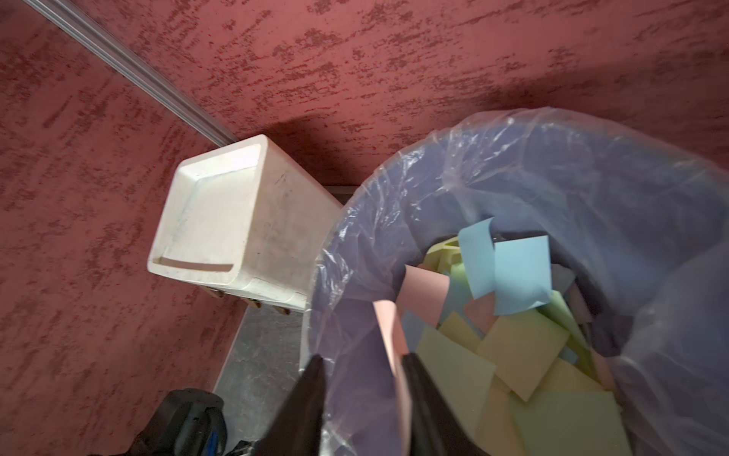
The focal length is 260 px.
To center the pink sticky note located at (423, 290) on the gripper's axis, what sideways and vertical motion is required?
67 mm to the right; 93 mm down.
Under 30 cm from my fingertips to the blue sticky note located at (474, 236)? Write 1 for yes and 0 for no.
1
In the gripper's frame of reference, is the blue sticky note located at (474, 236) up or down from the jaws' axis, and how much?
41 mm down.
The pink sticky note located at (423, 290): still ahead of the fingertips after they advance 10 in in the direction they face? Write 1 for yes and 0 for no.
0
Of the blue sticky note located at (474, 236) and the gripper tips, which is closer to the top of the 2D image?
The blue sticky note located at (474, 236).
